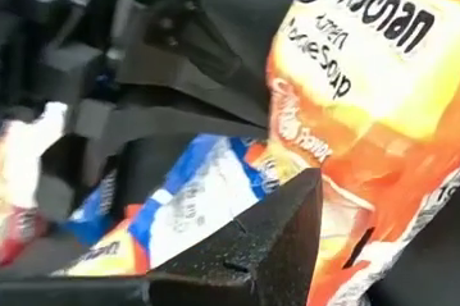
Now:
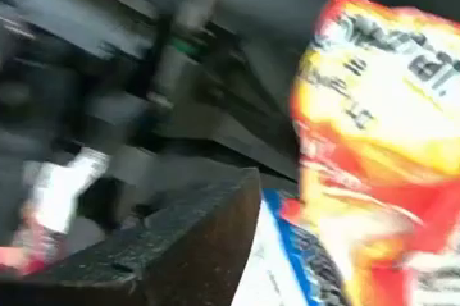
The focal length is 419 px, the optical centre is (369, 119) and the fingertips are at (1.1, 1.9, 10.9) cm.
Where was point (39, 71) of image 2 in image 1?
out of view
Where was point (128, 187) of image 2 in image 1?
[93, 137]
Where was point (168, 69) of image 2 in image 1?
[119, 17]
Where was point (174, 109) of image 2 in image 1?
[129, 56]
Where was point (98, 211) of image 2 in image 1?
[61, 167]
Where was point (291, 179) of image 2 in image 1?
[257, 126]
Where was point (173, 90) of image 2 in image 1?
[125, 36]
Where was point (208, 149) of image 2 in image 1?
[167, 97]
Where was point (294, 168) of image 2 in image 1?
[261, 117]
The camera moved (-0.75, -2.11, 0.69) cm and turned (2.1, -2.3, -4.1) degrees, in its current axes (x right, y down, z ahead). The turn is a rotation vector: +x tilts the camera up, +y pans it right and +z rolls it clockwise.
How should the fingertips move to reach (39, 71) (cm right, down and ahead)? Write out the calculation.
In image 1: out of view, so can't triangulate
Depth by eye ≈ 13.0 cm
Right of the camera ≈ -10.4 cm
Down from the camera ≈ -1.5 cm
Offset = (right, down, depth) − fingertips = (-10.4, -1.5, 13.0) − (1.1, 1.9, 10.9) = (-11.5, -3.4, 2.1) cm
Between the fingers? no
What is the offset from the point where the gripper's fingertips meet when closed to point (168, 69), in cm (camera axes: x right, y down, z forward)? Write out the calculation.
In image 1: (119, 17)
Lens distortion: small
With the camera's turn undone = (119, 17) rotated by (-2.1, 2.3, 4.1) degrees = (150, 19)
Disparity in y = 19 − 69 = -50 px
Pixels from centre = 19 − 119 = -100 px
Depth = (focal length × move down − pixels from centre × move ahead) ÷ disparity = (419 × (-2.11) − (-100) × 0.69) ÷ (-50) = (-884.09 − (-69)) ÷ (-50) = -815.09 ÷ (-50) = 16.3 cm
Right of the camera = (x − centre x) × depth ÷ focal length = (168 − 369) × 16.3 ÷ 419 = -7.8 cm
Down from the camera = (y − centre y) × depth ÷ focal length = (69 − 119) × 16.3 ÷ 419 = -1.9 cm
Offset = (right, down, depth) − fingertips = (-7.8, -1.9, 16.3) − (1.1, 1.9, 10.9) = (-8.9, -3.8, 5.4) cm
Between the fingers? no
